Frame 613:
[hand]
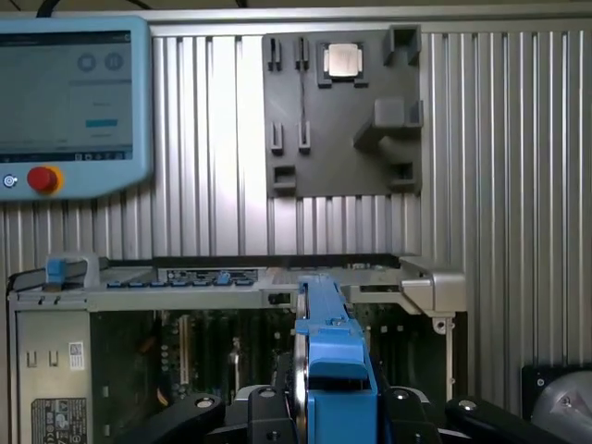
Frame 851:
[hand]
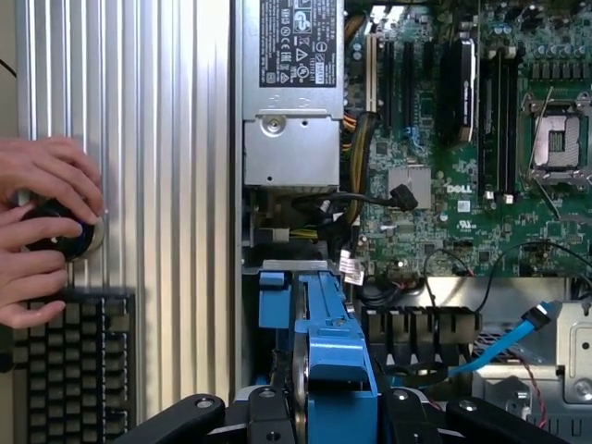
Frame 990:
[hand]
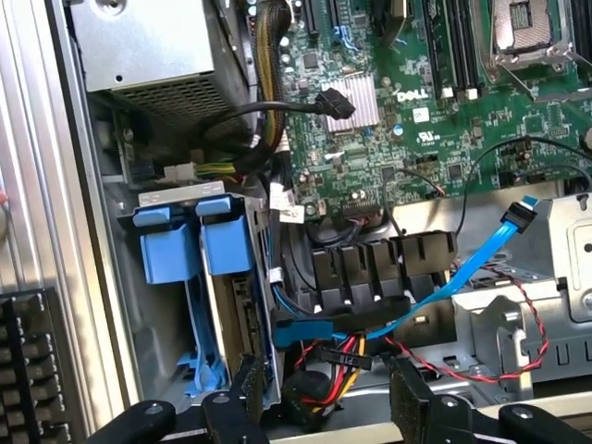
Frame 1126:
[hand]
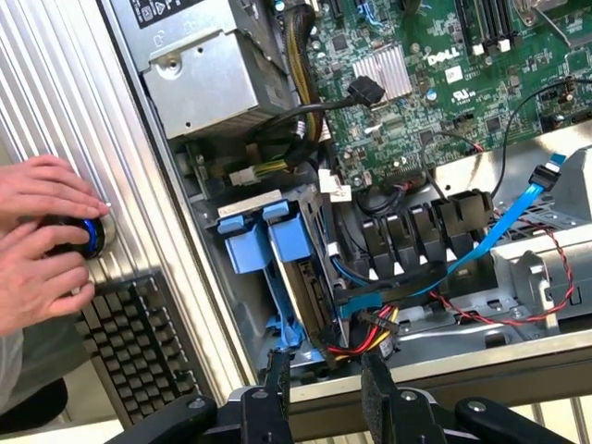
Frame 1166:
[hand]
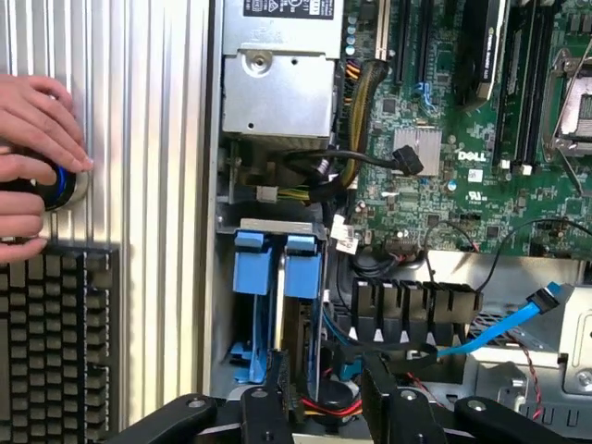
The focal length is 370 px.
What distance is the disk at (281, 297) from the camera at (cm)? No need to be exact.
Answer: 24
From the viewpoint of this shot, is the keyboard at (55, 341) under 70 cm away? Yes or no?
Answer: yes
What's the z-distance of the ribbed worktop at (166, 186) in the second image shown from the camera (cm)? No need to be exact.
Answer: 41
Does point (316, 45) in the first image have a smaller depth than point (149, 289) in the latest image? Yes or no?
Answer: no
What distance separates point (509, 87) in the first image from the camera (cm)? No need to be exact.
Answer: 49
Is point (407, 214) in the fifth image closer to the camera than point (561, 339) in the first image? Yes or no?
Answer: yes
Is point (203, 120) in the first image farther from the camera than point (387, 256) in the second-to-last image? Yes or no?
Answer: yes
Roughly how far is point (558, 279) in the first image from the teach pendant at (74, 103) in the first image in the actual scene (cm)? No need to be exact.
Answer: 68
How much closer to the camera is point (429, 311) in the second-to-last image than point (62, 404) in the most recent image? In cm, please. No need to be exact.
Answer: 10
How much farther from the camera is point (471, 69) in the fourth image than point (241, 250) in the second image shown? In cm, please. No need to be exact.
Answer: 8
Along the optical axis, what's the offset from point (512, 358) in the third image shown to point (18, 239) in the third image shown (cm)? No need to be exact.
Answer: 16
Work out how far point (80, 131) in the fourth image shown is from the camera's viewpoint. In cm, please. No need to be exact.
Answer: 42
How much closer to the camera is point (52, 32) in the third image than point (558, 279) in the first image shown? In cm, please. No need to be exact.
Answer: 32
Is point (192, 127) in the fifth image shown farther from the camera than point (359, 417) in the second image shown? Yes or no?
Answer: yes
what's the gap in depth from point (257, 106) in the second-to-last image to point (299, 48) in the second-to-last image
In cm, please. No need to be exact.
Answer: 5
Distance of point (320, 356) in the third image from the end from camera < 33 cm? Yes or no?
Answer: yes
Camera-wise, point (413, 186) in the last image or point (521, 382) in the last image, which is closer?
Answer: point (521, 382) in the last image
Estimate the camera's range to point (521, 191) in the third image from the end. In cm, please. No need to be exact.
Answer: 33
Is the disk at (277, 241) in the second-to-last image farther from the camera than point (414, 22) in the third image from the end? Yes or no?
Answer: no
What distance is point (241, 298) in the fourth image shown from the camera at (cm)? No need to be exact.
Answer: 28
